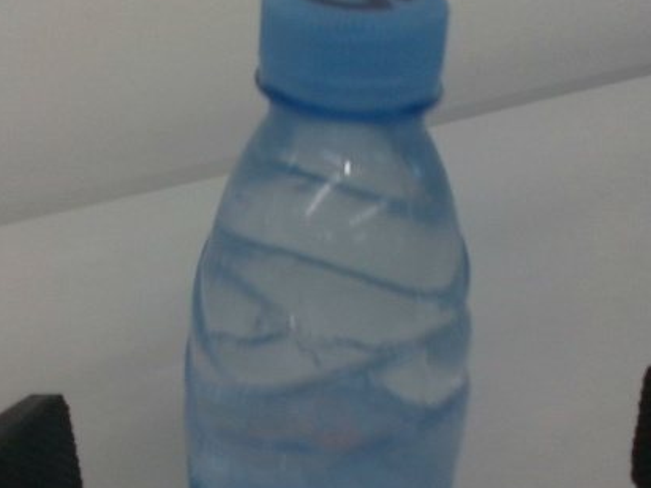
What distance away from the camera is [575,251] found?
0.346 m

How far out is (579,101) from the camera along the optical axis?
1.582 ft

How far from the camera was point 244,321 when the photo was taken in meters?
0.299

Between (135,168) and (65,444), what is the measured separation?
31.6cm

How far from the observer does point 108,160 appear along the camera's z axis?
40.2 cm

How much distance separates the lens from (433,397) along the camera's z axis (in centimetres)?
27.0

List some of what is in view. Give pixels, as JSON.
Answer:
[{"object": "bottle", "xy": [332, 338]}]

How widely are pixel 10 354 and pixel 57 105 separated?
0.150 metres

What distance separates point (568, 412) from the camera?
263 mm

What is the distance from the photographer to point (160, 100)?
39.9 cm

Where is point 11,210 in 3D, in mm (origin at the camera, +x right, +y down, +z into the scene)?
(-169, -18, 389)

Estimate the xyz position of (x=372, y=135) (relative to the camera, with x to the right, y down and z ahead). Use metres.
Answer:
(0.028, -0.066, 0.432)

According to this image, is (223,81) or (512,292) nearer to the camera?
(512,292)

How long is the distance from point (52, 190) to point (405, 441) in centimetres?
24.7

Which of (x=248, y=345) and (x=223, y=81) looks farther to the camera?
(x=223, y=81)

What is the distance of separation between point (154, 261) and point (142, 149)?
105 millimetres

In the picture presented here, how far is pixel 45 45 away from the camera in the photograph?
0.354 meters
